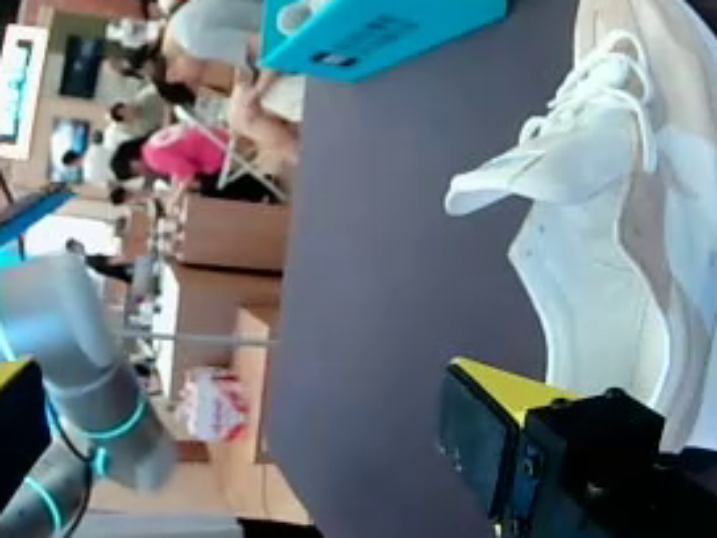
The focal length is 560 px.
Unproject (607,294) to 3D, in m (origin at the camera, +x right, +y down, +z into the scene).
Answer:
(0.141, 0.019, 0.293)

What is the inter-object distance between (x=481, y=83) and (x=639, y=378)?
12.61 inches

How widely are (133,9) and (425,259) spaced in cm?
695.7

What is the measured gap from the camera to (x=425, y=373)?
22.16 inches

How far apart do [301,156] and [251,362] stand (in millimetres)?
1506

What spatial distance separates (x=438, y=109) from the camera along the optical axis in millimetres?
565

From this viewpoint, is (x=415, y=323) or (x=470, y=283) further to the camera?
(x=415, y=323)

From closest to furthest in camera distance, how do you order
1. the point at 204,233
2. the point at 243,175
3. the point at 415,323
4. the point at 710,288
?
the point at 710,288 < the point at 415,323 < the point at 204,233 < the point at 243,175

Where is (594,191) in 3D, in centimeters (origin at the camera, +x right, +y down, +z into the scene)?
(9.7, -2.7, 21.2)

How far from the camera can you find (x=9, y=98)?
18.432ft

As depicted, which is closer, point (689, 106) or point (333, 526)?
point (689, 106)

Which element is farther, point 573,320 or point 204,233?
point 204,233

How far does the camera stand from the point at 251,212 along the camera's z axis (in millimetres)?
3182

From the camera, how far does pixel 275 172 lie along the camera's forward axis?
3554mm

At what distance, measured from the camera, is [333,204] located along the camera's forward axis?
2.706 ft

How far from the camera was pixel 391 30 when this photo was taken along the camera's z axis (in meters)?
0.527

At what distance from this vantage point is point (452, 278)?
53.3 cm

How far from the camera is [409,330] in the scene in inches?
23.52

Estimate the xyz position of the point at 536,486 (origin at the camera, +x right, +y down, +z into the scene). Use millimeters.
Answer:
(30, 36, 82)

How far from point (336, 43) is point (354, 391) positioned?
42.8 centimetres

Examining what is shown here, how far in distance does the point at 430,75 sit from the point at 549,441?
21.70 inches

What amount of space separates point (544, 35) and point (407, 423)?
0.402 metres

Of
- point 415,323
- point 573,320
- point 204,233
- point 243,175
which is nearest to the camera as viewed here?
point 573,320
